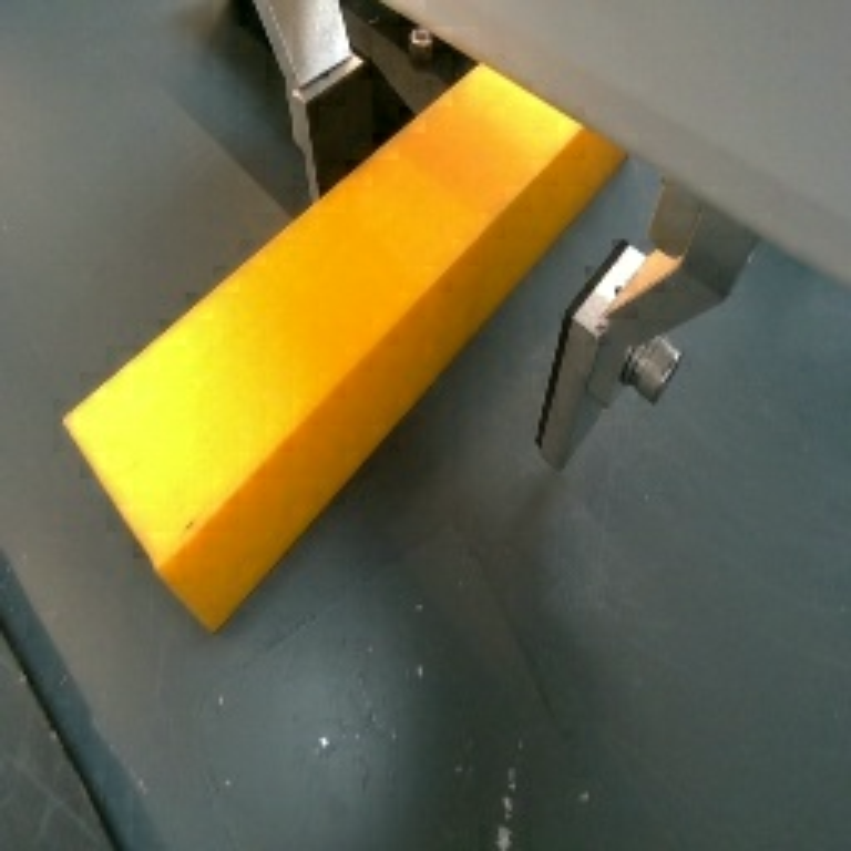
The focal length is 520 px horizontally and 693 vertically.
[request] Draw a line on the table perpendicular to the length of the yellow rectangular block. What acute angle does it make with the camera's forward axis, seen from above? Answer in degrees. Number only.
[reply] 47
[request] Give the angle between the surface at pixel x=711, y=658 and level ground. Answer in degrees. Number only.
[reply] 0
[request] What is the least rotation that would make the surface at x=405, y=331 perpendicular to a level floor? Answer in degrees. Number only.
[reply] 1
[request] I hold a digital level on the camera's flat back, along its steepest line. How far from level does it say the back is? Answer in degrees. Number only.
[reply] 31
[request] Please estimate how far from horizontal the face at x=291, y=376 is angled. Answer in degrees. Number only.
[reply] 0
